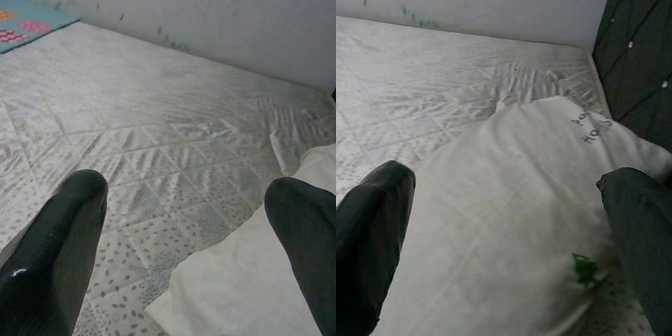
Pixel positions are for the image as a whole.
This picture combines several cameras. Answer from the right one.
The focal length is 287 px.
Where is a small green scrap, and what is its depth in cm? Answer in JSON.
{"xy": [584, 266], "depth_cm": 32.3}
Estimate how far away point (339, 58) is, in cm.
99.1
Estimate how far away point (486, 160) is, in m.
0.40
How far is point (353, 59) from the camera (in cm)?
99.3
